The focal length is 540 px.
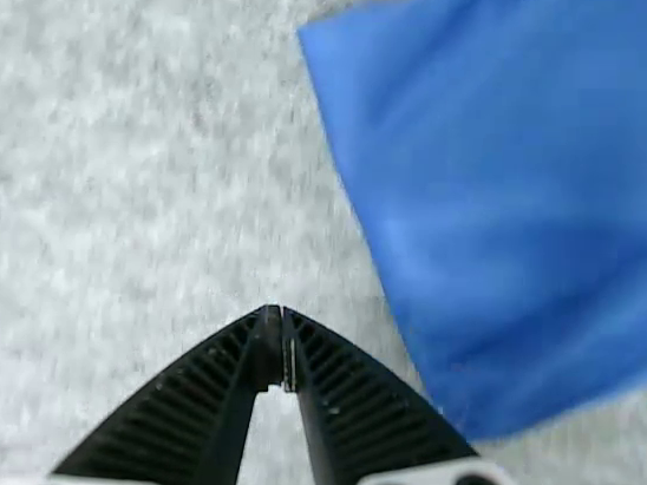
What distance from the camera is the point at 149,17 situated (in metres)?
0.153

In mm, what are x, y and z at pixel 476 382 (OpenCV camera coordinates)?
(57, 52, 205)

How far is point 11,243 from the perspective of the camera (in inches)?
7.19

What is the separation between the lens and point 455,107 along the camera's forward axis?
6.45 inches

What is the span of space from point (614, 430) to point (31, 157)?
9.63 inches

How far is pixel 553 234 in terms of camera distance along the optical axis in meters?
0.182

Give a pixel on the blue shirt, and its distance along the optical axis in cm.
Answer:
[516, 192], 17.6 cm

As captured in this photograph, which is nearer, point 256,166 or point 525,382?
point 256,166

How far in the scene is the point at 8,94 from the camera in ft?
0.526

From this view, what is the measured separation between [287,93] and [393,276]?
0.236ft

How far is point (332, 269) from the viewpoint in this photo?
0.191 m

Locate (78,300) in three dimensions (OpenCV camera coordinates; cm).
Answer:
(-8.9, 2.1, 19.4)

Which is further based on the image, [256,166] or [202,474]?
[256,166]

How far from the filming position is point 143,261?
0.615ft

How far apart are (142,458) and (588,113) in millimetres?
154

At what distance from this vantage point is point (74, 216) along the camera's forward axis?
179mm

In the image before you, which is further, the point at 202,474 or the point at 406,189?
the point at 406,189
